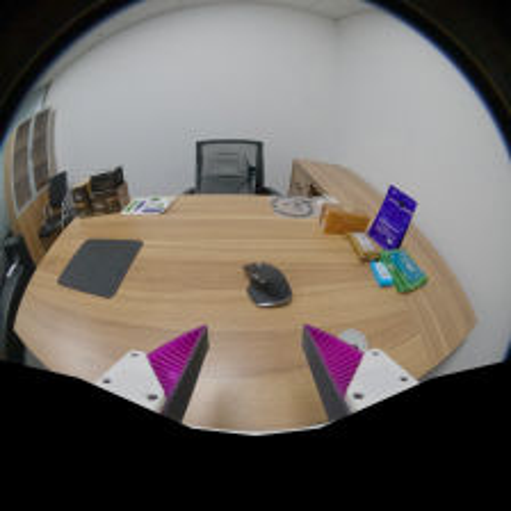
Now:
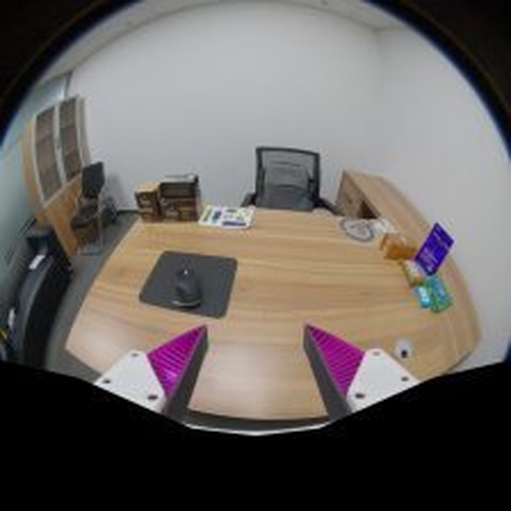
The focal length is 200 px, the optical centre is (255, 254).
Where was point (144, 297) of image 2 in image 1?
[61, 280]
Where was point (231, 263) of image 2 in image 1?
[136, 245]
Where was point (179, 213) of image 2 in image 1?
[105, 205]
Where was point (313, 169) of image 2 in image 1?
[256, 158]
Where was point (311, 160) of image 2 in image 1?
[254, 149]
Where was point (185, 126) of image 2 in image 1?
[139, 131]
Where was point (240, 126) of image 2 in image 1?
[189, 126]
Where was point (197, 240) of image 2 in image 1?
[114, 228]
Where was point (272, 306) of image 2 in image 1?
[163, 286]
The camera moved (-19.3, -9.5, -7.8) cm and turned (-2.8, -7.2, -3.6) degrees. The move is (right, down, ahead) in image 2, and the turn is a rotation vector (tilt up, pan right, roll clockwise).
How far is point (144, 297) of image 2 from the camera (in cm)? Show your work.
In image 1: (61, 280)
Lens distortion: too large to triangulate
Depth ≈ 48.1 cm
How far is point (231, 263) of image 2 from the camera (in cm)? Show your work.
In image 1: (136, 245)
Lens distortion: too large to triangulate
Depth ≈ 59.2 cm
